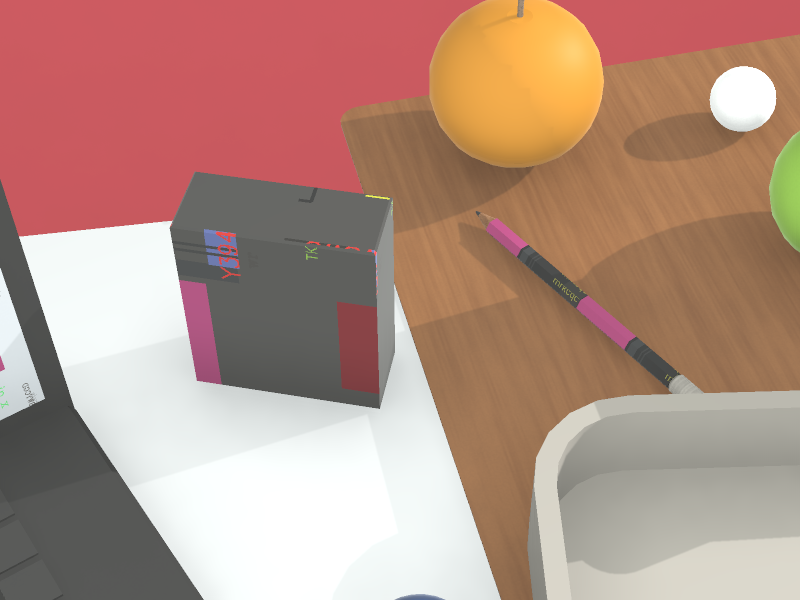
In this picture, how far from the camera is the box at (287, 287), in mm? Number only. 480
Depth comparison between the pencil at (589, 308) and the spot at pixel (48, 594): which is farther? pencil at (589, 308)
How far is the box at (287, 287) away from the pencil at (589, 308), in mm? Number only. 129
What's the camera depth reading for the ball at (742, 99), in mm? Number only. 604
The spot at pixel (577, 1) — depth, in mm? Number only. 952
Distance between the ball at (742, 99) and the spot at pixel (577, 1) please
(Unit: mm) Number only. 369
